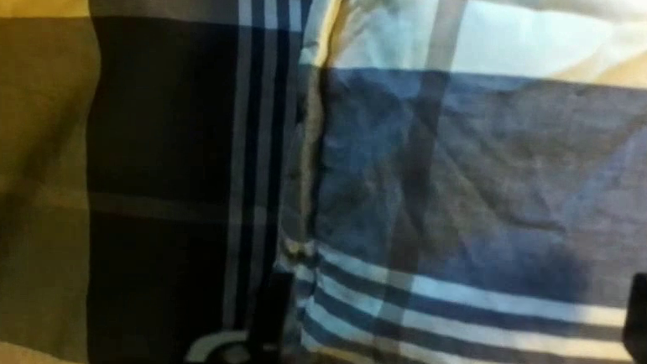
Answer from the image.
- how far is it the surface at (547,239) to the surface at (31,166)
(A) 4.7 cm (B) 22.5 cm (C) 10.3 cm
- B
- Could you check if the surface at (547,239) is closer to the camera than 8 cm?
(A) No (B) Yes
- A
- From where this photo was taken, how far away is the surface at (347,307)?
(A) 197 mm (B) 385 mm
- A
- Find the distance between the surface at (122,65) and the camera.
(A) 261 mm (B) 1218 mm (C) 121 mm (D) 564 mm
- A
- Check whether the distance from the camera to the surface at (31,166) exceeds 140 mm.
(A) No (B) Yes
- B
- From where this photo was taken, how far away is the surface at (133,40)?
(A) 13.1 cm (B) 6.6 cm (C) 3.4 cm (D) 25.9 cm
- D
